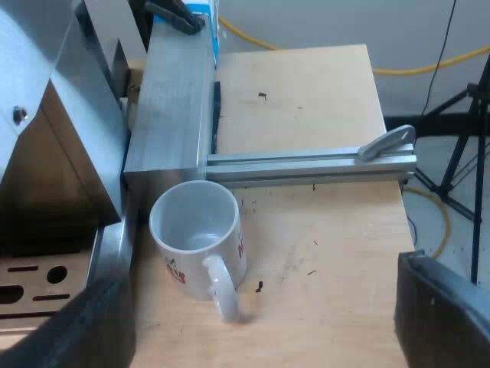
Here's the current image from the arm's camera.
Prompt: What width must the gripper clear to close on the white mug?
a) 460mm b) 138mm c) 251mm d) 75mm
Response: d

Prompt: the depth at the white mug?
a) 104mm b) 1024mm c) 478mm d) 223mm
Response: c

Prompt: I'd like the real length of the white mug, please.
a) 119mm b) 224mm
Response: a

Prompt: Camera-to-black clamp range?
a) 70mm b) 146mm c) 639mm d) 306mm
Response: c

